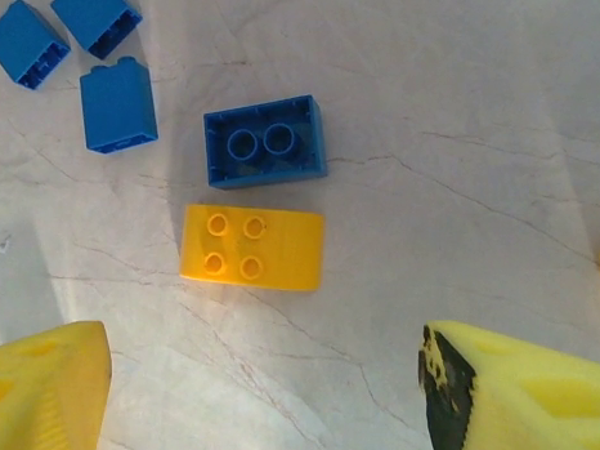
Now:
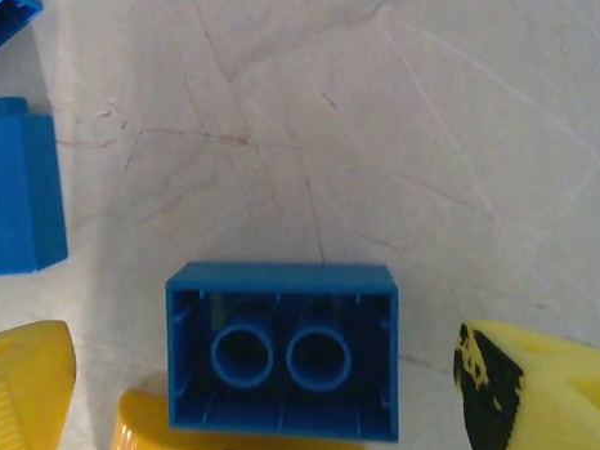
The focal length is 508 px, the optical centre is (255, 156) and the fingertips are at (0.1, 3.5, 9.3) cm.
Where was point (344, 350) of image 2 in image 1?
[290, 131]
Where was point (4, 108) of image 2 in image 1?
[125, 60]
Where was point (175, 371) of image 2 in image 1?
[210, 157]
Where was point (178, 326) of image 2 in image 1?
[210, 135]
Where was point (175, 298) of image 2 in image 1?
[208, 120]
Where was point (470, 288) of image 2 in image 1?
[367, 115]
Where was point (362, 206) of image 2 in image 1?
[306, 84]
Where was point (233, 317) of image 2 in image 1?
[237, 127]
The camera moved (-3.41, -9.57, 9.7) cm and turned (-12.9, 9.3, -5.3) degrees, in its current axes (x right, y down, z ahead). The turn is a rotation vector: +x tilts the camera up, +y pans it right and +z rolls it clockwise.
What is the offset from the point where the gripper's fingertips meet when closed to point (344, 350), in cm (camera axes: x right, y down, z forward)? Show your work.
Match in image 1: (290, 131)
Lens distortion: small
Corrected for the turn = (290, 131) rotated by (12.9, -9.3, 5.3) degrees = (215, 12)
Shift in y = 12 − 350 = -338 px
Pixels from centre = 12 − 156 = -144 px
Depth = (focal length × move down − pixels from centre × move ahead) / shift = (508 × (-9.57) − (-144) × 9.7) / (-338) = (-4861.56 − (-1396.8)) / (-338) = -3464.76 / (-338) = 10.3 cm
Right of the camera = (x − centre x) × depth / focal length = (344 − 255) × 10.3 / 508 = 1.8 cm
Down from the camera = (y − centre y) × depth / focal length = (350 − 156) × 10.3 / 508 = 3.9 cm
Offset = (right, down, depth) − fingertips = (1.8, 3.9, 10.3) − (0.1, 3.5, 9.3) = (1.7, 0.4, 1.0) cm
Would the fingertips close on that exact spot? maybe
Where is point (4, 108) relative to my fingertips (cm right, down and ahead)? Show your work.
Match in image 1: (125, 60)
Lens distortion: small
Corrected for the turn = (125, 60) rotated by (12.9, -9.3, 5.3) degrees = (35, -94)
Shift in y = -94 − 108 = -202 px
Pixels from centre = -94 − 156 = -250 px
Depth = (focal length × move down − pixels from centre × move ahead) / shift = (508 × (-9.57) − (-250) × 9.7) / (-202) = (-4861.56 − (-2425)) / (-202) = -2436.56 / (-202) = 12.1 cm
Right of the camera = (x − centre x) × depth / focal length = (4 − 255) × 12.1 / 508 = -6.0 cm
Down from the camera = (y − centre y) × depth / focal length = (108 − 156) × 12.1 / 508 = -1.1 cm
Offset = (right, down, depth) − fingertips = (-6.0, -1.1, 12.1) − (0.1, 3.5, 9.3) = (-6.1, -4.6, 2.8) cm
Would the fingertips close on that exact spot? no
